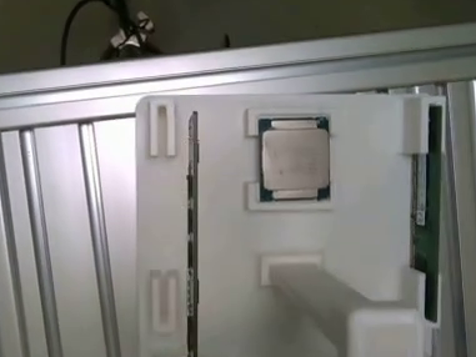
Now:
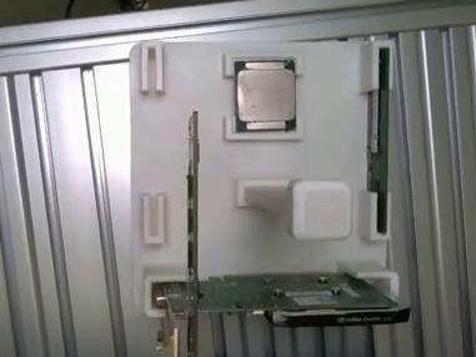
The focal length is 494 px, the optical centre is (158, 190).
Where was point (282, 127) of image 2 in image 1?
[314, 196]
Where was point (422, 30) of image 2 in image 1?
[475, 79]
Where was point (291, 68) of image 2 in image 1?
[325, 126]
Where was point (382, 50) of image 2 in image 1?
[433, 108]
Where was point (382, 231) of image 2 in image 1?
[431, 319]
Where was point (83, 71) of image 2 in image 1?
[81, 126]
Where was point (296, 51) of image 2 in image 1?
[330, 107]
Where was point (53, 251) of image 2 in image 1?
[47, 334]
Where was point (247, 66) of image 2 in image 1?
[274, 125]
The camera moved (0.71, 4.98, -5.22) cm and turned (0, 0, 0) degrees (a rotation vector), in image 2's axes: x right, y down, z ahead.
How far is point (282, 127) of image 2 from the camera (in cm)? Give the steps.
Match in image 1: (314, 196)
Lens distortion: small
With the camera's turn undone = (314, 196) rotated by (0, 0, 0) degrees = (314, 196)
Shift in y = 196 − 127 = 69 px
Pixels from centre = 196 − 190 = 6 px
Depth = (focal length × move down − pixels from centre × move ahead) / shift = (494 × 4.98 − 6 × (-5.22)) / 69 = (2460.12 − (-31.32)) / 69 = 2491.44 / 69 = 36.1 cm
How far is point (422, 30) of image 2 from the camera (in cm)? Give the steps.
Match in image 1: (475, 79)
Lens distortion: small
With the camera's turn undone = (475, 79) rotated by (0, 0, 0) degrees = (475, 79)
Shift in x = 475 − 422 = 53 px
Pixels from centre = 475 − 158 = 317 px
Depth = (focal length × move right − pixels from centre × move ahead) / shift = (494 × 0.71 − 317 × (-5.22)) / 53 = (350.74 − (-1654.74)) / 53 = 2005.48 / 53 = 37.8 cm
